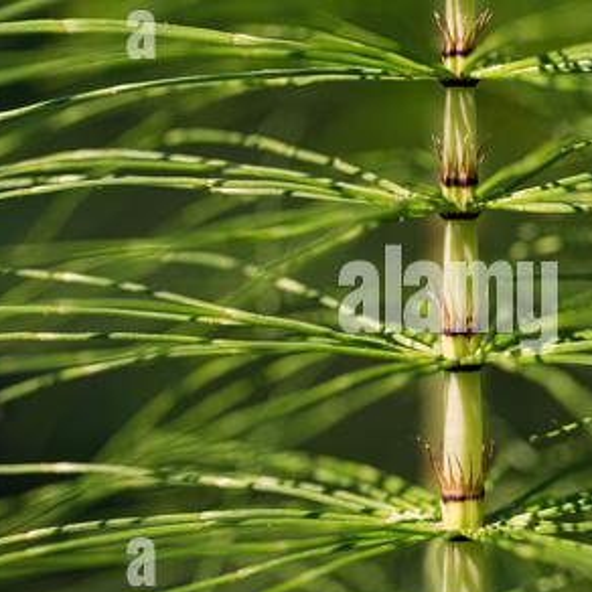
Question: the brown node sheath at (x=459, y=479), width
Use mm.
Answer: ~12 millimeters

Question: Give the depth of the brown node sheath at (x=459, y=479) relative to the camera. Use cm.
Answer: ~47.6 centimeters

